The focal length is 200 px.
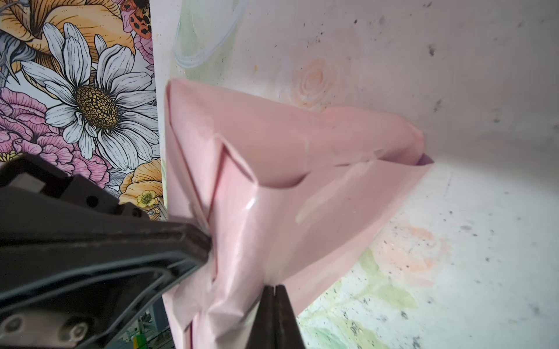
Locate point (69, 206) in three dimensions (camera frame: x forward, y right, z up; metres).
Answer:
(0.070, -0.074, -0.007)

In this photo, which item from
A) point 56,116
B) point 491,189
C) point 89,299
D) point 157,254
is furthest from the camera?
point 56,116

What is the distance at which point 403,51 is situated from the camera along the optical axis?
5.04 inches

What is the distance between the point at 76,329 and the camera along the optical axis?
0.079 metres

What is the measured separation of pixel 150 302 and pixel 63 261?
37 mm

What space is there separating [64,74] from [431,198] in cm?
73.5

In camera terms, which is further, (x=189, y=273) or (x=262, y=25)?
(x=262, y=25)

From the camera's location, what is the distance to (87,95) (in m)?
0.501

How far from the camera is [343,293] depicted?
190mm

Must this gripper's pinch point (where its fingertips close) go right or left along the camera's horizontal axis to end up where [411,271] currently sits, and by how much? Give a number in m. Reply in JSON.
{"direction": "right", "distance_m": 0.102}

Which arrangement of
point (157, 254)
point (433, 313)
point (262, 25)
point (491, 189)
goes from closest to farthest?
point (157, 254) < point (491, 189) < point (433, 313) < point (262, 25)

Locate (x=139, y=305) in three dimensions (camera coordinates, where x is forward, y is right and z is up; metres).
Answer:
(0.085, -0.059, -0.049)

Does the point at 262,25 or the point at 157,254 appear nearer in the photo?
the point at 157,254

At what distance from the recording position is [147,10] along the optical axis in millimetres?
524

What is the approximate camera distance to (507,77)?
3.90 inches

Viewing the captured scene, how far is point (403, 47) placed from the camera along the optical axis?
0.128 metres

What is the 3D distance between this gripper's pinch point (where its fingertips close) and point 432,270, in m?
0.116

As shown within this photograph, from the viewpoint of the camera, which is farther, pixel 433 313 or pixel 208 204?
pixel 433 313

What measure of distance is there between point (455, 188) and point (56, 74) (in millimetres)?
745

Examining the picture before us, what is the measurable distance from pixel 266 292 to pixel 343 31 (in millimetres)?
181

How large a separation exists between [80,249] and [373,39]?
19.2cm

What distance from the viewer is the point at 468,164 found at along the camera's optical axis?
11.3 cm

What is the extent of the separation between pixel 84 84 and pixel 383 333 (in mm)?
746

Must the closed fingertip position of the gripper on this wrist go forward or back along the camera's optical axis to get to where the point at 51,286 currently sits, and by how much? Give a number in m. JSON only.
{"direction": "back", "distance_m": 0.035}

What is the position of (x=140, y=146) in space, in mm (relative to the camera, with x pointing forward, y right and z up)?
(615, -420, 115)

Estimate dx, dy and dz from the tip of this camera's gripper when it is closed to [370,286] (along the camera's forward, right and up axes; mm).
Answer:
(74, 83, -31)

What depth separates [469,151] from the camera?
0.112 metres
